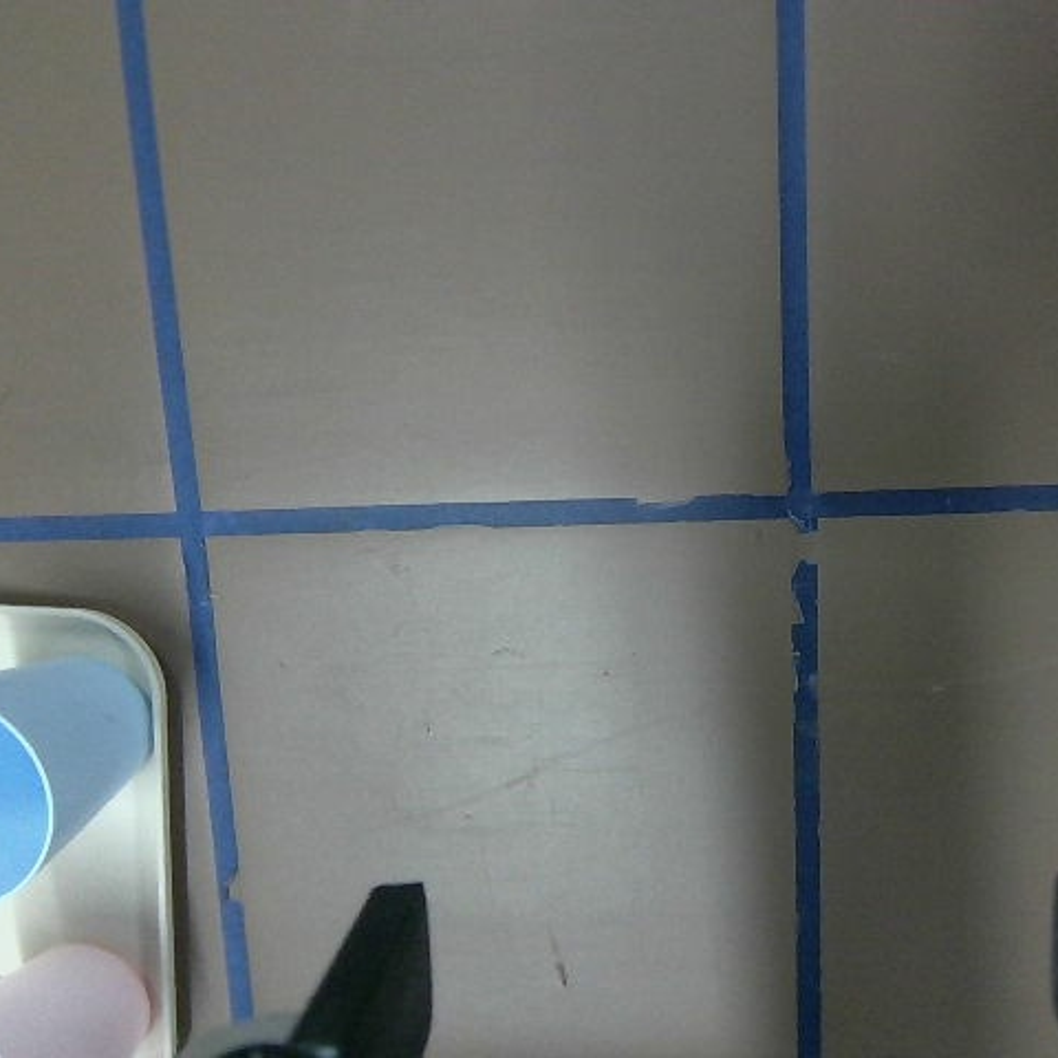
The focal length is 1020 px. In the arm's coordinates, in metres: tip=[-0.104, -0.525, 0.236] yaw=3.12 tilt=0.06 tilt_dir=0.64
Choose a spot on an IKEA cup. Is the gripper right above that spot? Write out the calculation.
IKEA cup: at (49, 737)
Going straight down, the gripper lands at: (717, 591)
Error right in the picture ≈ -0.228 m
Error up in the picture ≈ -0.037 m
Picture right, in the arm's axes = (cos(yaw), sin(yaw)) = (cos(3.12), sin(3.12)) = (-1.000, 0.022)
Picture up, in the arm's axes = (-sin(yaw), cos(yaw)) = (-0.022, -1.000)
Move = error right × picture right + error up × picture up = -0.228 × (-1.000, 0.022) + (-0.037) × (-0.022, -1.000) = (0.229, 0.032) m
Goal = tip + move = (-0.104, -0.525) + (0.229, 0.032) = (0.125, -0.493) m
Length of the move = √(0.229² + 0.032²) = 0.231 m
Lined up (within 0.02 m)? 0.231 ≥ 0.02, so no
